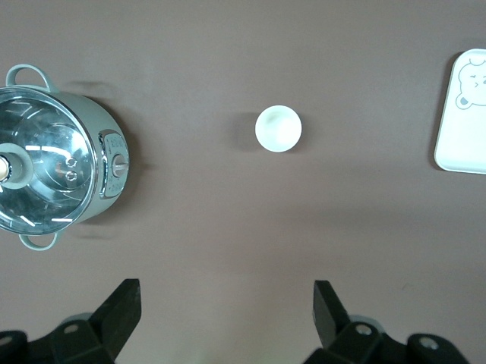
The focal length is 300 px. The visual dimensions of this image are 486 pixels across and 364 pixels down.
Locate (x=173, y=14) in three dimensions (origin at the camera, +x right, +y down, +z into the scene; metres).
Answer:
(-0.135, -0.320, 0.547)

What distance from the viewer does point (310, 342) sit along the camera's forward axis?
65.5cm

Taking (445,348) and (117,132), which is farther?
(117,132)

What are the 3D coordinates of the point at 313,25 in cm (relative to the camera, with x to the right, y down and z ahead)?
(12.5, -29.6, 53.9)

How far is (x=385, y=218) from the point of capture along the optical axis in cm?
59.6

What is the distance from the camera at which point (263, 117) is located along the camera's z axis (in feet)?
1.646

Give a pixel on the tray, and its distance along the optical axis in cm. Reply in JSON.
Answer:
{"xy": [463, 113], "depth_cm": 54.8}

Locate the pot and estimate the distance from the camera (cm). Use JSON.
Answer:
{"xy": [60, 159], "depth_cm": 54.9}

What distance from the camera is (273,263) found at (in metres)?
0.626

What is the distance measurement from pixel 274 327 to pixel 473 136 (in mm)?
559

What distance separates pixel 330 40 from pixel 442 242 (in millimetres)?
462

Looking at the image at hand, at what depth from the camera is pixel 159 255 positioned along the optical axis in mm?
635

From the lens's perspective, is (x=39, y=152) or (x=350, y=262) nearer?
(x=39, y=152)

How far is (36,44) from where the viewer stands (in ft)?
1.868

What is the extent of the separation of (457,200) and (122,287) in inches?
25.75

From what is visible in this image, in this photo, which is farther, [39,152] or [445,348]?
[39,152]

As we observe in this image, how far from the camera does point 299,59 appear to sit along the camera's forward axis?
21.72 inches

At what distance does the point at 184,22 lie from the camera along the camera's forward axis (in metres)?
0.549

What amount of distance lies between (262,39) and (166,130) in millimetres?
254
